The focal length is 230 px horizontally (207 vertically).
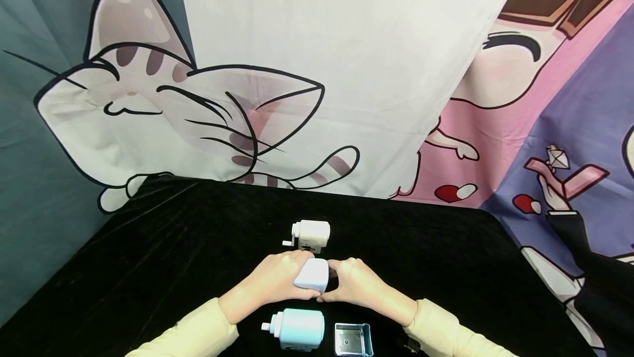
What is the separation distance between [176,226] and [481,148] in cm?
74.1

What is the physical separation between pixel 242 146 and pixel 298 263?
0.335 m

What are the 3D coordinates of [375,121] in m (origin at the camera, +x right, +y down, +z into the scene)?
(0.126, -0.140, 0.506)

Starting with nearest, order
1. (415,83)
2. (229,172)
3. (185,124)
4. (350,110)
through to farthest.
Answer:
1. (415,83)
2. (350,110)
3. (185,124)
4. (229,172)

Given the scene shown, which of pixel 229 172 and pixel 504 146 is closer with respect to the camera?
pixel 504 146

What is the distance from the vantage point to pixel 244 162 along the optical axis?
602 mm

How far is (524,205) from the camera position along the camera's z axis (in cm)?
58.7

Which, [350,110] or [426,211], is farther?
[426,211]

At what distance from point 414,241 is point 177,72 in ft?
2.190

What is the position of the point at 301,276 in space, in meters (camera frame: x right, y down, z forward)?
(-0.028, 0.185, 0.397)

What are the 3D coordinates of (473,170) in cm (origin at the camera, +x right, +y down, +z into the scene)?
(41.4, -2.6, 61.4)

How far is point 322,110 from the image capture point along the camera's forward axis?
1.620 feet

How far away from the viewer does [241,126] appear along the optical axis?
527 millimetres

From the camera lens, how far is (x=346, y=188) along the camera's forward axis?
670mm

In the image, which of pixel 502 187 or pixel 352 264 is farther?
pixel 502 187

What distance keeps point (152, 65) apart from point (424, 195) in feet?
2.436

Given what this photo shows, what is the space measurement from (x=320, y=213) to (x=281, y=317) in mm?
305

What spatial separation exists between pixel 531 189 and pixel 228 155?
75.6cm

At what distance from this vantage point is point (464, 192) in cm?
66.0

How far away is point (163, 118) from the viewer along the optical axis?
1.782 ft

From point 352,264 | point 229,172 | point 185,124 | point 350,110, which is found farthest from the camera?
point 229,172

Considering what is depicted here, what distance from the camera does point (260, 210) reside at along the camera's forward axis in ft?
1.950

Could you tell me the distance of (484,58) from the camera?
41.4 cm
